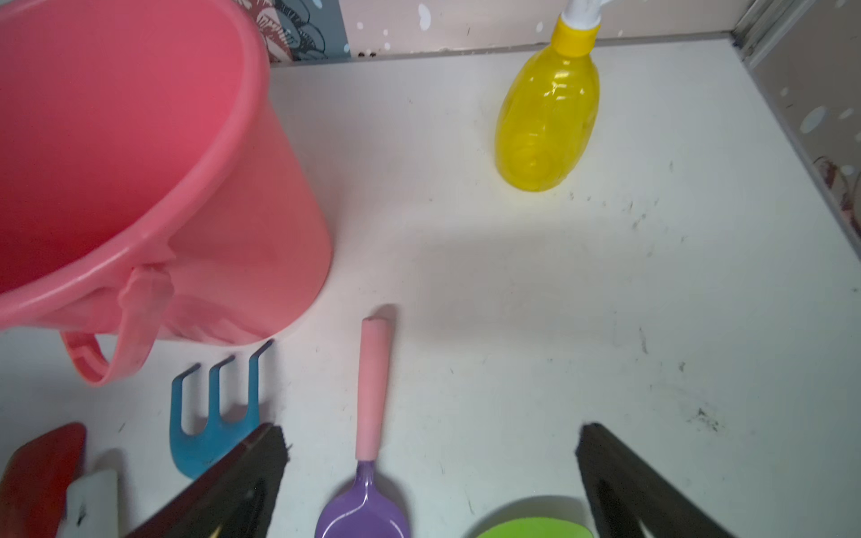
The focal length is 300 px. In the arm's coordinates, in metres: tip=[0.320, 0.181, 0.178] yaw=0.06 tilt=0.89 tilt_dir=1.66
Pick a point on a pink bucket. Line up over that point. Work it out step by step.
Pink bucket: at (166, 236)
Where the gripper would land: (440, 424)
Offset right in the image ≈ -0.106 m
Offset up in the image ≈ 0.064 m
Image right, in the arm's axes = (cos(yaw), sin(yaw)) = (cos(0.06), sin(0.06)) = (0.998, 0.060)
Image up, in the arm's axes = (-sin(yaw), cos(yaw)) = (-0.060, 0.998)
Move = offset right · image right + offset up · image up = -0.106 · (0.998, 0.060) + 0.064 · (-0.060, 0.998) = (-0.110, 0.058) m
New position = tip + move = (0.320, 0.181) + (-0.110, 0.058) = (0.210, 0.239) m
Length of the move = √((-0.110)² + 0.058²) = 0.124 m
Lined up to begin with (within 0.02 m)? 0.124 ≥ 0.02, so no
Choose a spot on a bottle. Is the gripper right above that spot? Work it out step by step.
Bottle: at (548, 113)
Where the gripper would land: (440, 424)
Offset right in the image ≈ 0.090 m
Offset up in the image ≈ 0.219 m
Image right, in the arm's axes = (cos(yaw), sin(yaw)) = (cos(0.06), sin(0.06)) = (0.998, 0.060)
Image up, in the arm's axes = (-sin(yaw), cos(yaw)) = (-0.060, 0.998)
Move = offset right · image right + offset up · image up = 0.090 · (0.998, 0.060) + 0.219 · (-0.060, 0.998) = (0.077, 0.224) m
New position = tip + move = (0.320, 0.181) + (0.077, 0.224) = (0.397, 0.405) m
Length of the move = √(0.077² + 0.224²) = 0.237 m
Lined up (within 0.02 m)? 0.237 ≥ 0.02, so no
